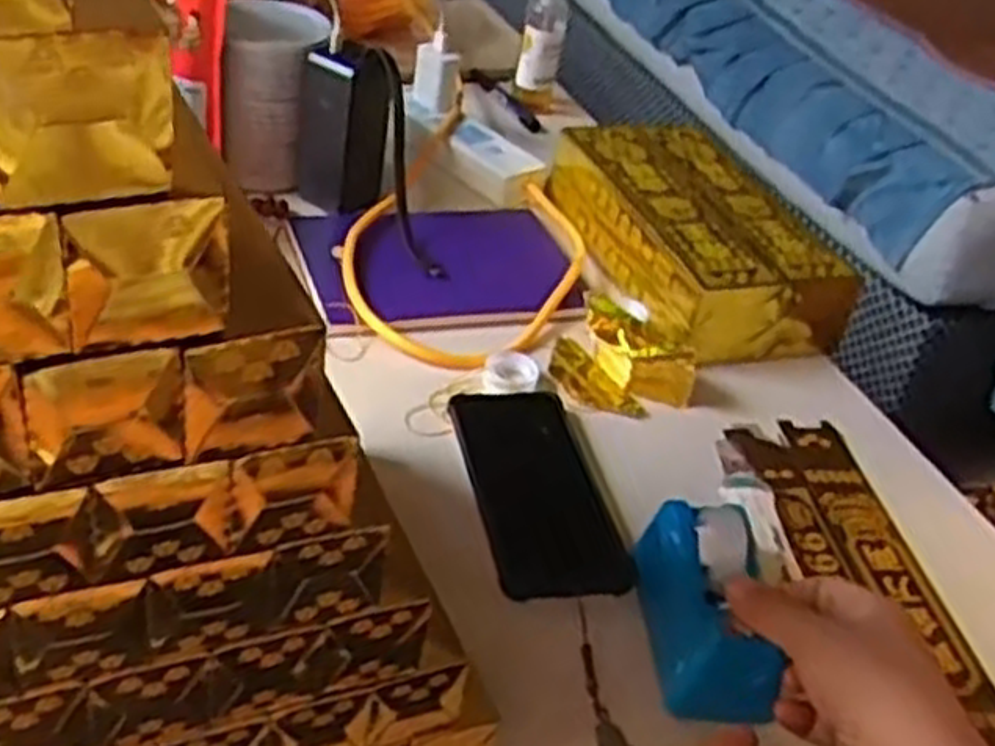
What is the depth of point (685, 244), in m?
0.854
